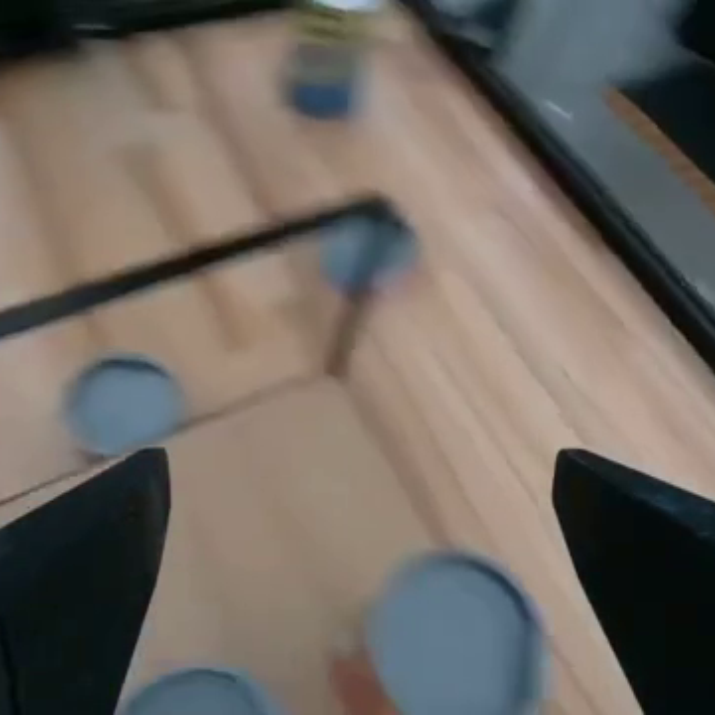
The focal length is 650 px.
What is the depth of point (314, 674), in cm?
29.3
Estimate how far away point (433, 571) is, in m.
0.242
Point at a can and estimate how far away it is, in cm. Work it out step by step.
Location: (330, 42)
Opposite edges: (293, 52), (365, 61)
Size in the image = √((365 − 293)² + (61 − 52)²) = 73 px
True size ≈ 5.7 cm
Depth = focal length × true size ÷ size in the image = 650 × 5.7 ÷ 73 = 50.8 cm
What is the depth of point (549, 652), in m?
0.349
